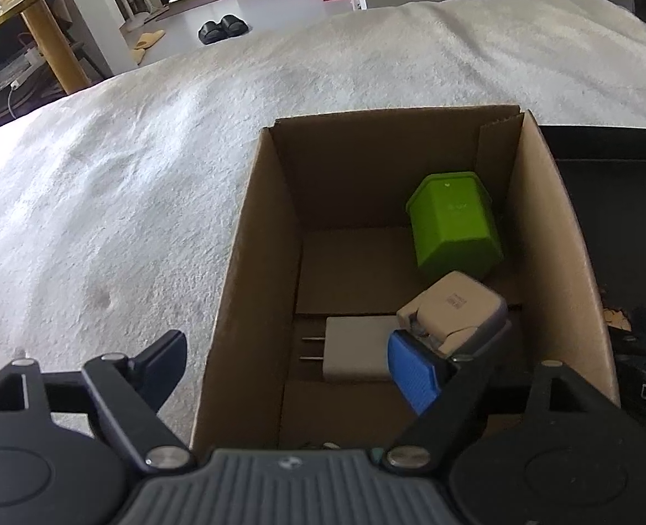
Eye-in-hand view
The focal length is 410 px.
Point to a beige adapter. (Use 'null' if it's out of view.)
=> [452, 313]
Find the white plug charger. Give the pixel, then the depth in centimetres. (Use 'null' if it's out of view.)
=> [355, 349], 20.5cm
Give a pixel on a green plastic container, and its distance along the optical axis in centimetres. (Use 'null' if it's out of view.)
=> [454, 224], 20.2cm
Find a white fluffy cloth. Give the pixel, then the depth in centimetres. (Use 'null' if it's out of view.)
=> [100, 202], 37.8cm
